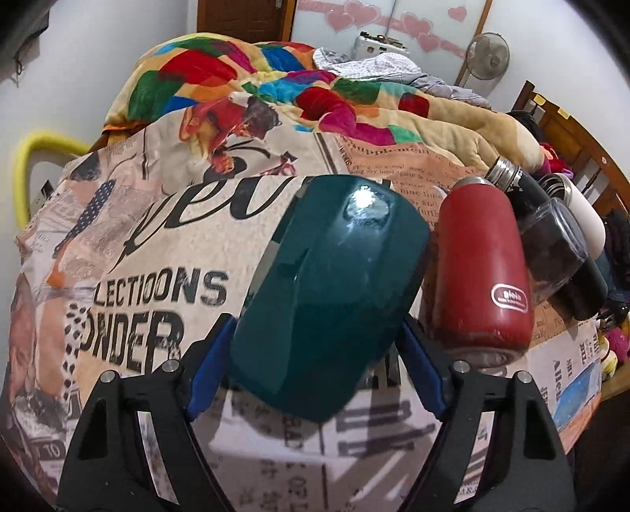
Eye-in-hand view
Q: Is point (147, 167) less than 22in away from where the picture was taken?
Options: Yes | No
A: Yes
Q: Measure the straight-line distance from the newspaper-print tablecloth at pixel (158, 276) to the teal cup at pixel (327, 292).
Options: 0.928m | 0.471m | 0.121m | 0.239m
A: 0.121m
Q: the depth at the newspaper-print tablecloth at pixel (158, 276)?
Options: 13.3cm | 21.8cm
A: 13.3cm
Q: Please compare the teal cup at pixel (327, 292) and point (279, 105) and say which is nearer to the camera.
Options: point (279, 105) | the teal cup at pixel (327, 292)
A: the teal cup at pixel (327, 292)
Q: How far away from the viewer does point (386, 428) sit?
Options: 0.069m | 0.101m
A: 0.101m
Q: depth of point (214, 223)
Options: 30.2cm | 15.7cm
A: 15.7cm
